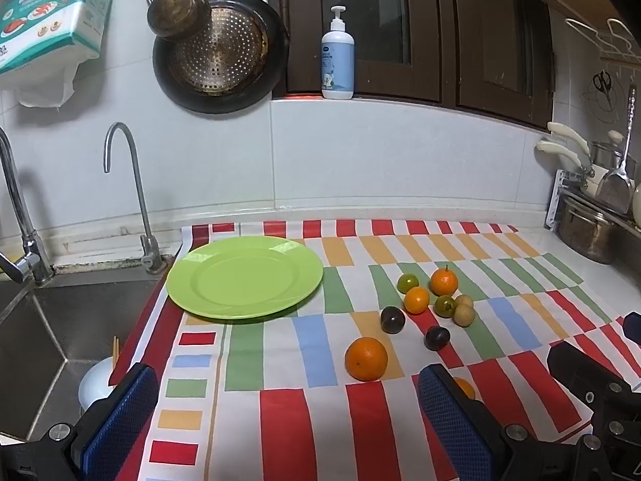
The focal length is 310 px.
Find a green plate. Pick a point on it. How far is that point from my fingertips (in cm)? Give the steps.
Where the fingertips would meet: pixel (287, 358), depth: about 13.1 cm
Green plate: pixel (244, 277), depth: about 45.3 cm
Ahead = object depth - fingertip depth = 45.3 - 13.1 = 32.2 cm
Right of the fingertips: about -6.3 cm
Down from the fingertips: about -3.3 cm
Distance = sqrt(ahead^2 + right^2 + down^2) = sqrt(32.2^2 + (-6.3)^2 + (-3.3)^2) = 33.0 cm
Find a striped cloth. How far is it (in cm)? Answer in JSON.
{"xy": [318, 419], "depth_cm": 25.2}
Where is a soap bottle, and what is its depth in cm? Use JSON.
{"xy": [336, 57], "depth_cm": 45.5}
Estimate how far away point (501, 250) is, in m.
0.522
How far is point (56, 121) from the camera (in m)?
0.442
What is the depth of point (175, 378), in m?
0.293
